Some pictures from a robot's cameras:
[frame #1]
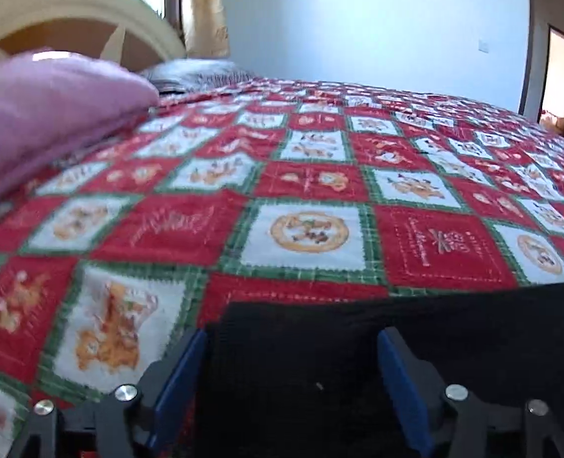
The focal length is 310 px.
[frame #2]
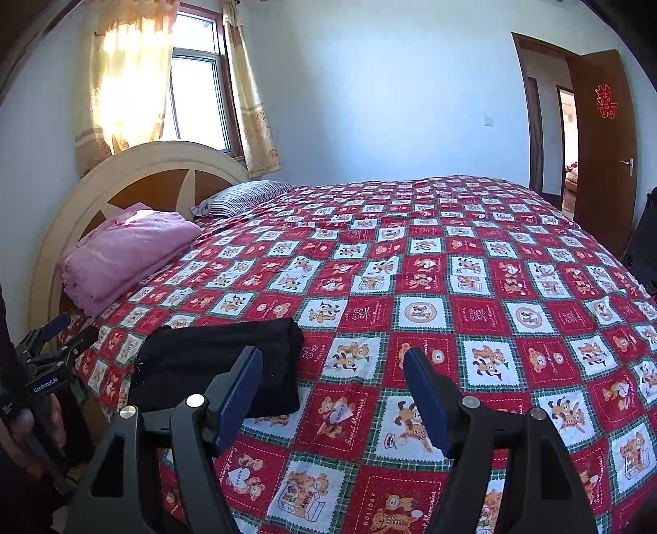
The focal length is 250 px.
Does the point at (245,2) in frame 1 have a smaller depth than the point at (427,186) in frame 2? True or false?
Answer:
false
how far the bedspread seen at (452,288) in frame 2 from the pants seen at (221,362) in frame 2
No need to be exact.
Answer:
40 centimetres
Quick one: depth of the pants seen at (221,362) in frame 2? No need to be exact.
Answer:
32 centimetres
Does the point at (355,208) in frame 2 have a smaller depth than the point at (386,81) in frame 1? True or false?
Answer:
true
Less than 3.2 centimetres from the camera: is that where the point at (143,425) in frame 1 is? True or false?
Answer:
false
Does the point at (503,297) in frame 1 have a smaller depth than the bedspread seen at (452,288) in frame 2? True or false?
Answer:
true
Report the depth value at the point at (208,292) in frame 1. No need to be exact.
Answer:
15 centimetres
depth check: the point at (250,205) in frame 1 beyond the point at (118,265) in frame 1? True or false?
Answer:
true
